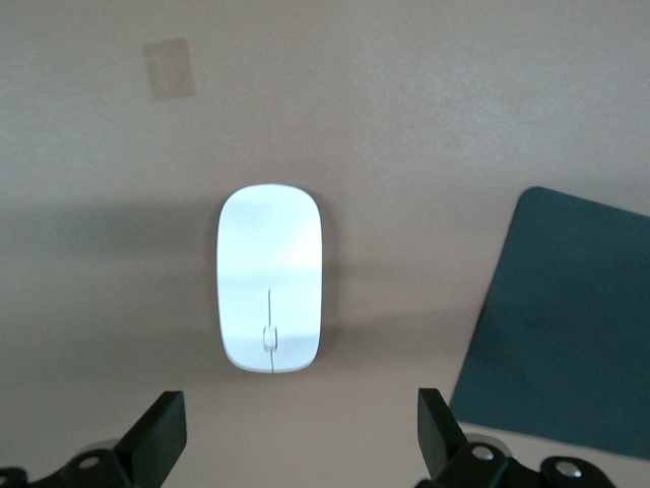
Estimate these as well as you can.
How far is the spot at pixel [416, 127] from me, looking through this camera in mm? A rough figure will do.
About 227 millimeters.
Along the viewing direction, how far away is the spot at pixel [452, 114] in mm? A rough figure will do.
About 226 millimeters.
How far is the spot at pixel [461, 225] from where the picture was taken in mm? A rough figure will do.
About 239 millimeters.
What's the 3D distance the spot at pixel [379, 281] to the spot at pixel [461, 225] in mm? A rough figure will do.
About 61 millimeters.
How far is the spot at pixel [465, 52] from me, looking through this camera in mm? A rough figure will do.
About 220 millimeters.
